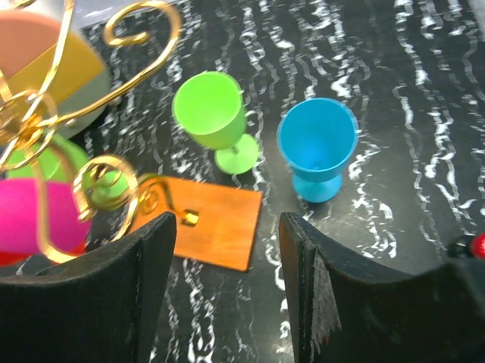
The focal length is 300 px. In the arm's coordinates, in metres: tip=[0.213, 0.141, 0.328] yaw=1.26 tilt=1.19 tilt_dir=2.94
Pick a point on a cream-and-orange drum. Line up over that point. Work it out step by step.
Cream-and-orange drum: pixel (29, 29)
Going straight down, the gripper lands at: (286, 255)
Offset right in the image ≈ -0.306 m
Offset up in the image ≈ 0.285 m
Image right, in the arm's axes = (cos(yaw), sin(yaw)) = (cos(1.26), sin(1.26)) = (0.306, 0.952)
Image up, in the arm's axes = (-sin(yaw), cos(yaw)) = (-0.952, 0.306)
Move = offset right × image right + offset up × image up = -0.306 × (0.306, 0.952) + 0.285 × (-0.952, 0.306) = (-0.365, -0.204) m
Goal = tip + move = (0.213, 0.141) + (-0.365, -0.204) = (-0.152, -0.063) m
Length of the move = √((-0.365)² + (-0.204)²) = 0.418 m
Lined up before moving (within 0.02 m)? 0.418 ≥ 0.02, so no
